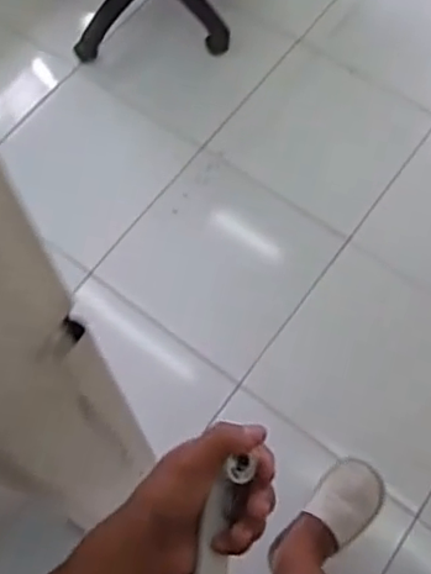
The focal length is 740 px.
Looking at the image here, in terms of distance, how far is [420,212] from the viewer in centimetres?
164.8

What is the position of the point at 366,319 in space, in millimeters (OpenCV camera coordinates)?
(316, 65, 1581)

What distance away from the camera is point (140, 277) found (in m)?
1.652

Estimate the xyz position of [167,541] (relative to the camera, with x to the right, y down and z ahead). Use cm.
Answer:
(-3.2, 16.5, 49.8)

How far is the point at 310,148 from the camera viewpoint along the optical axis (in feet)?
5.716

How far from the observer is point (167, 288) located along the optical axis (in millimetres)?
1668

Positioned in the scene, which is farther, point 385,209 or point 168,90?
point 168,90

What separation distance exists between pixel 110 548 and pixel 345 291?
3.843 ft

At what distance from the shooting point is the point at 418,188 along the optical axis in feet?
5.520

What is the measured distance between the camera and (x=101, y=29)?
178.5 centimetres

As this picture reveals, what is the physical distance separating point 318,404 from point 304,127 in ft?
2.184

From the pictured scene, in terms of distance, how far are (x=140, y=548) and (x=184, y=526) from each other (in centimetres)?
3.3

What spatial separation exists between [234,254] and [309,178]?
256mm

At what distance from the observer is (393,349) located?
1560 millimetres

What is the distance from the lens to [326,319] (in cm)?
156.6

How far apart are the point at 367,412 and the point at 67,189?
93.0 centimetres

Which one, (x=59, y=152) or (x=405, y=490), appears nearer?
(x=405, y=490)

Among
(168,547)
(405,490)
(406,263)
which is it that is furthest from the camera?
(406,263)

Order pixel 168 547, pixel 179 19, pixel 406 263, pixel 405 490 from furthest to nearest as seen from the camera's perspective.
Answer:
1. pixel 179 19
2. pixel 406 263
3. pixel 405 490
4. pixel 168 547

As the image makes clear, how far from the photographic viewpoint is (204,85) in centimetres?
182.8

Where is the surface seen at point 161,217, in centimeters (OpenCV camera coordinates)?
(-12.1, -15.4, 162.8)

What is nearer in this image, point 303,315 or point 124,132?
point 303,315

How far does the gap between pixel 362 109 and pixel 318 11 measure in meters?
0.304
